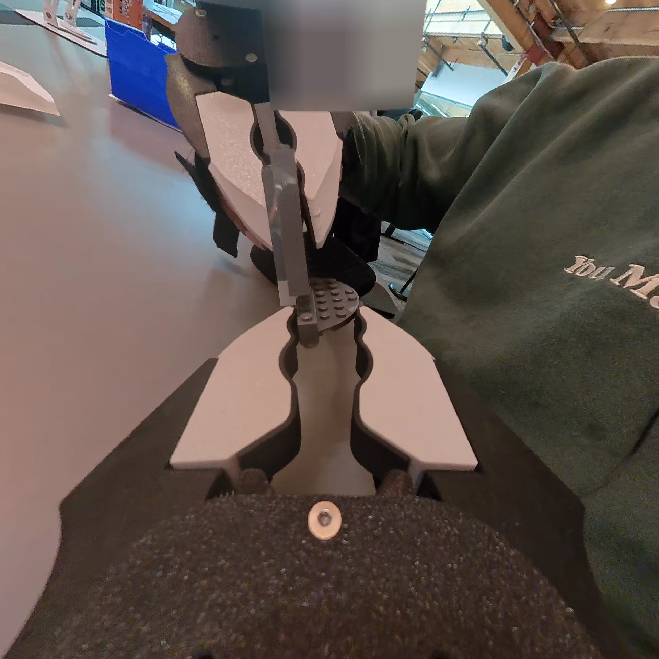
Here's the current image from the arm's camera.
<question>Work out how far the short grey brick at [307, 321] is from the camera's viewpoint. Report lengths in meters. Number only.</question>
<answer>0.115</answer>
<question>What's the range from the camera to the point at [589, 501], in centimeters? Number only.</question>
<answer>15.8</answer>
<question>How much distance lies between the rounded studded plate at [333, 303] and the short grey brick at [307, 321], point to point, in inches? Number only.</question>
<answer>1.1</answer>
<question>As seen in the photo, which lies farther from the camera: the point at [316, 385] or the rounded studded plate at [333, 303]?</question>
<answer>point at [316, 385]</answer>
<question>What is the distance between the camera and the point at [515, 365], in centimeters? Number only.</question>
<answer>19.9</answer>
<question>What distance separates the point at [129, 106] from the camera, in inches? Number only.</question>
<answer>19.8</answer>
